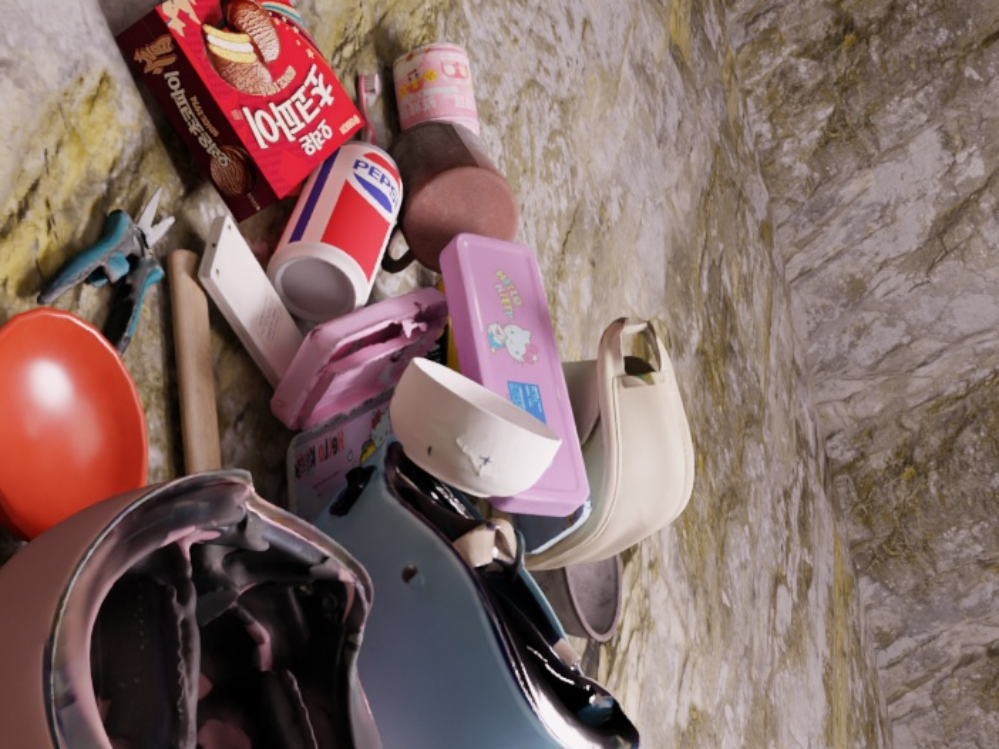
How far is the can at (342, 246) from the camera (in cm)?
91.3
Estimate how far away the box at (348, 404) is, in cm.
91.0
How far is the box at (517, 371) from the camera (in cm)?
92.0
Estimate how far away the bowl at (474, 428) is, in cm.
78.6
